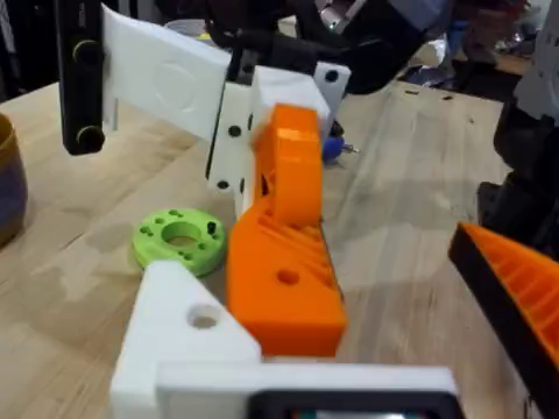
Input: Could you check if the round green disc is closer to the camera than 700 mm? It may not be in the frame, in which case answer "skip".
Output: yep
Input: How much larger is the depth of the surface at (354, 64) than that of the orange wedge at (288, 244)? It may not be in the frame, in which case answer "skip".
Output: Something like 165 mm.
